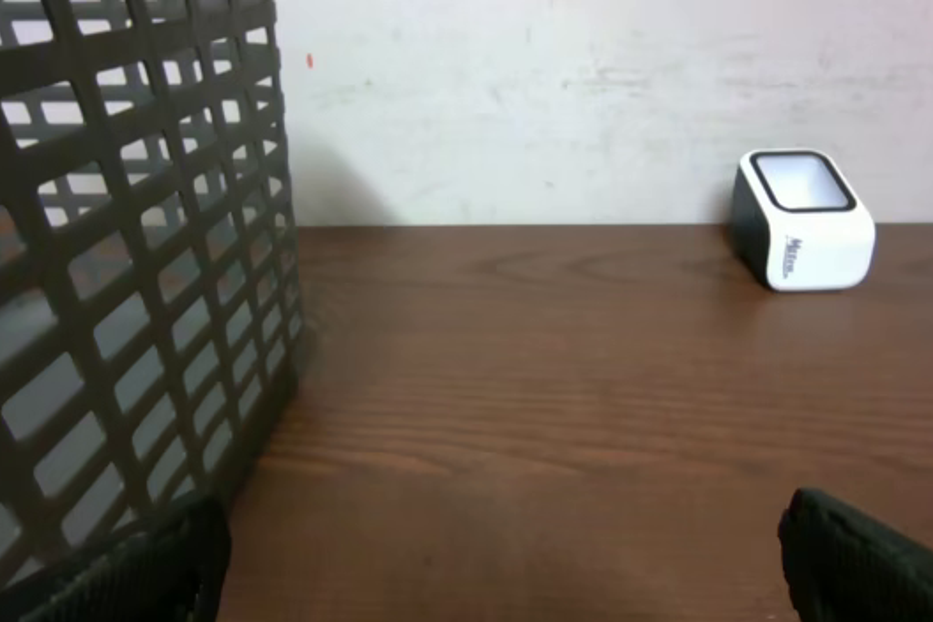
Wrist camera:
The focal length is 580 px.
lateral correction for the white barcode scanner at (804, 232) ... Right
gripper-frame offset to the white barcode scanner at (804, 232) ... 9.5 inches right, 2.6 inches down, 14.6 inches forward
